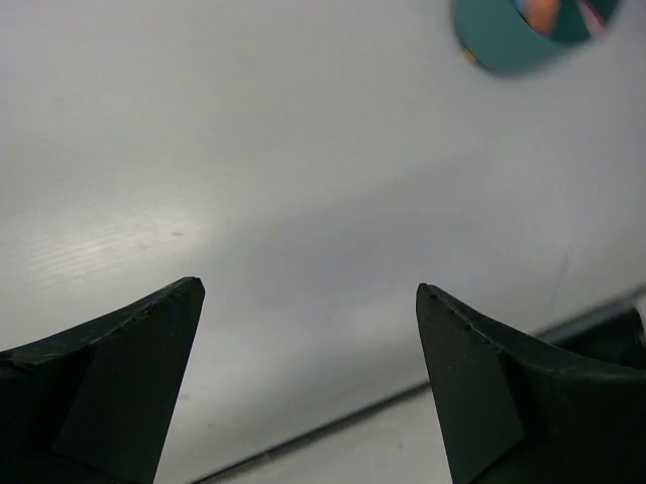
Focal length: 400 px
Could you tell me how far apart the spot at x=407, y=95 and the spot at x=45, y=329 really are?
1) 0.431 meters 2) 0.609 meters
1) 0.431 meters
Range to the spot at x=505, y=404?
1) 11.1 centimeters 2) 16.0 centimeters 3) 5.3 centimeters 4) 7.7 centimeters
4) 7.7 centimeters
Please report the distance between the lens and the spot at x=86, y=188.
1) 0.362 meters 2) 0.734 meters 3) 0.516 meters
1) 0.362 meters
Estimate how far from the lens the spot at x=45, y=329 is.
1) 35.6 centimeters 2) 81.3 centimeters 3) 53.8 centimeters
1) 35.6 centimeters
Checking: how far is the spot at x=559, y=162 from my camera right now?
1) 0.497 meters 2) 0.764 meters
1) 0.497 meters
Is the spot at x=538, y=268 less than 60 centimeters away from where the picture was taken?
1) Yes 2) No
1) Yes
